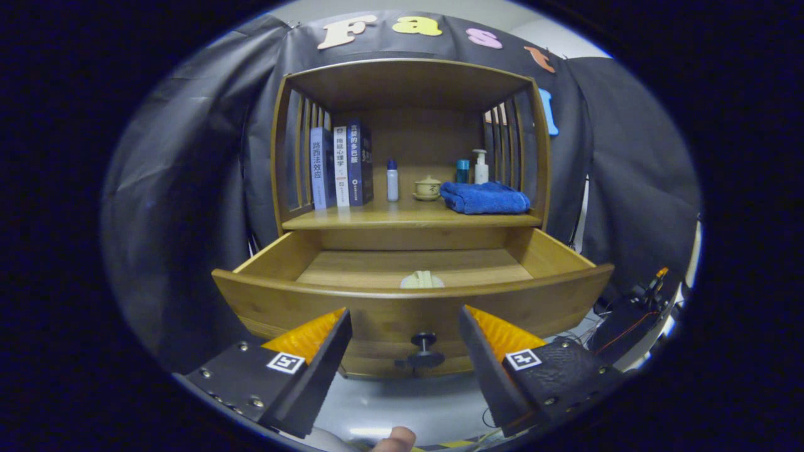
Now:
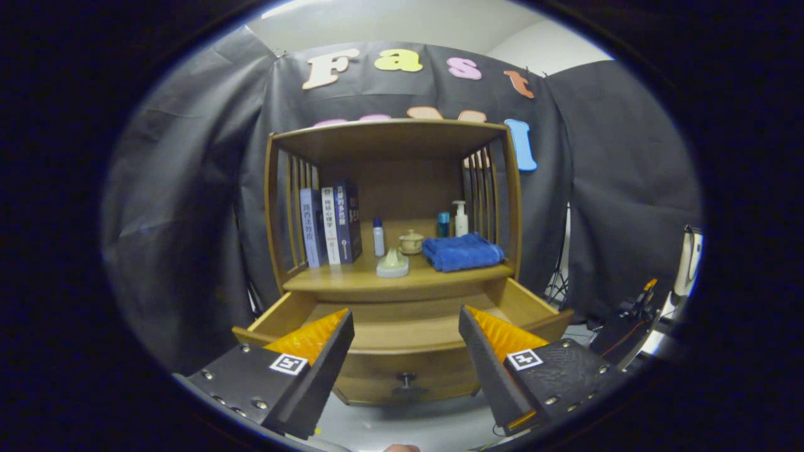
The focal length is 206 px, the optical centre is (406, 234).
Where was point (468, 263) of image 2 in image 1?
[493, 205]
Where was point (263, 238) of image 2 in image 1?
[268, 187]
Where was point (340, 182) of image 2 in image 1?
[354, 122]
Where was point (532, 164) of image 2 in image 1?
[554, 130]
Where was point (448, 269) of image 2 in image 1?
[471, 210]
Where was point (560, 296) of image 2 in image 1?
hidden
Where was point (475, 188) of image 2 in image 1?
[498, 139]
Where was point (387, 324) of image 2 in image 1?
[398, 273]
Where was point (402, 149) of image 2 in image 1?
[423, 94]
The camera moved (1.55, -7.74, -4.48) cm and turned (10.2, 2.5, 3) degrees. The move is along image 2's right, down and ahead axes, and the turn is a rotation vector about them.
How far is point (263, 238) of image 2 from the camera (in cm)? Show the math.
In image 1: (268, 187)
Lens distortion: too large to triangulate
Estimated depth ≈ 62.6 cm
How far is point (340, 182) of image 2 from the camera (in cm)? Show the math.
In image 1: (354, 122)
Lens distortion: too large to triangulate
Estimated depth ≈ 54.5 cm
